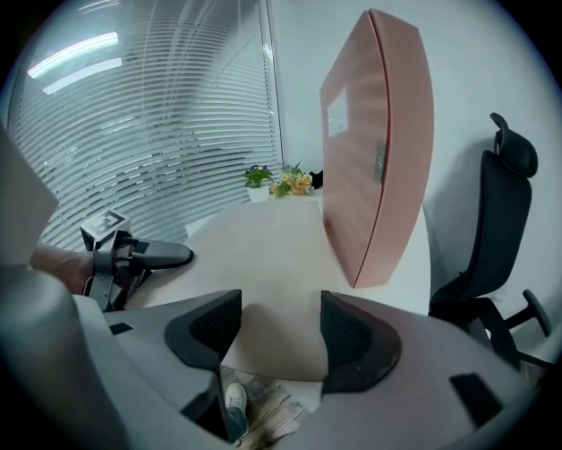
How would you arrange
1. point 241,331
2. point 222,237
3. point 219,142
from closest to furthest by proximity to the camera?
point 241,331 → point 222,237 → point 219,142

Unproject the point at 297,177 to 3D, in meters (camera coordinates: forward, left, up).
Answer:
(0.550, -0.070, 0.202)

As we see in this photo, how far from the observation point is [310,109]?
0.645 metres

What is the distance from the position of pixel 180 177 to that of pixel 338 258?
52.4cm

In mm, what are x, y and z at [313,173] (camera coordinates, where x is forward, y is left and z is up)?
(765, -194, 306)

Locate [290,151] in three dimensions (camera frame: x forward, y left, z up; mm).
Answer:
(648, -49, 376)

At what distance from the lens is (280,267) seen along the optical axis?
0.125 metres

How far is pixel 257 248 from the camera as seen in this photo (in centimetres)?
14.2

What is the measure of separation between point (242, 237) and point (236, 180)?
465 mm

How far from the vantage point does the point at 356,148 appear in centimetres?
13.5

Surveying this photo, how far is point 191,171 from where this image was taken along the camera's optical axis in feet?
1.337

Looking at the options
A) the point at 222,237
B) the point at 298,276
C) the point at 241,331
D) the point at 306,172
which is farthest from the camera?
the point at 306,172

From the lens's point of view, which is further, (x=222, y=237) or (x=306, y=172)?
(x=306, y=172)

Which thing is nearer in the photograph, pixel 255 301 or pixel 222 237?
pixel 255 301

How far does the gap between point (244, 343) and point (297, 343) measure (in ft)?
0.122

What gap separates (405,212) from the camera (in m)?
0.110

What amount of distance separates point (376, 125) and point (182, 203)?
542 mm

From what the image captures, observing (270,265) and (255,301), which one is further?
(270,265)

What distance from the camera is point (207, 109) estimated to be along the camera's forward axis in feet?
1.213

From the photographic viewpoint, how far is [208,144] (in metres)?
0.424

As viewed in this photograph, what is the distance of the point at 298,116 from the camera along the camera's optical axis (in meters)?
0.605

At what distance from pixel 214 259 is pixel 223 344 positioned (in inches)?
3.39

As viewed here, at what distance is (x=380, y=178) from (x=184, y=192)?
1.747ft
